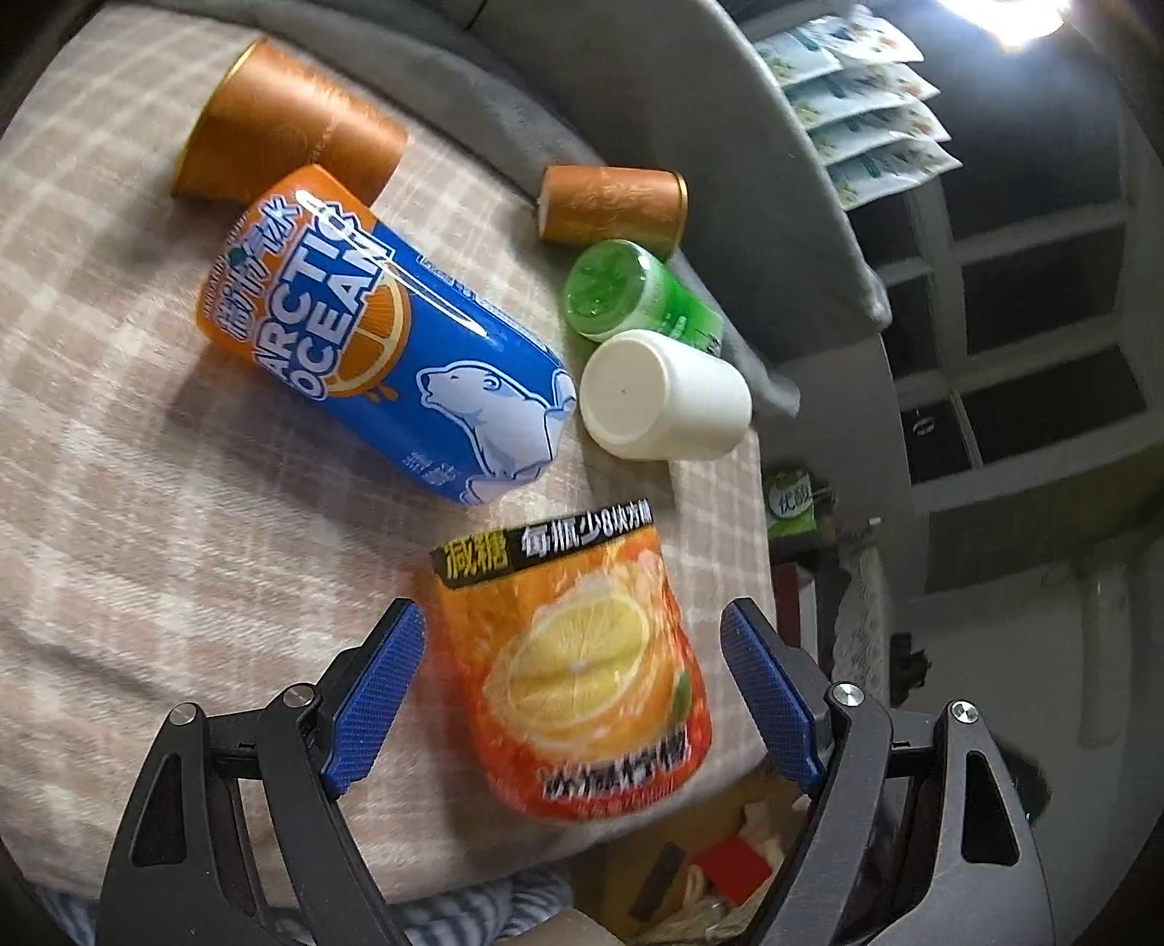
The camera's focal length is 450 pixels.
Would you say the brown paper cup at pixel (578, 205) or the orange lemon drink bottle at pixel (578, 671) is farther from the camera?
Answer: the brown paper cup
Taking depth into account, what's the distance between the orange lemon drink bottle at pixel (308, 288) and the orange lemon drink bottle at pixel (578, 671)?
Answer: 12.5 cm
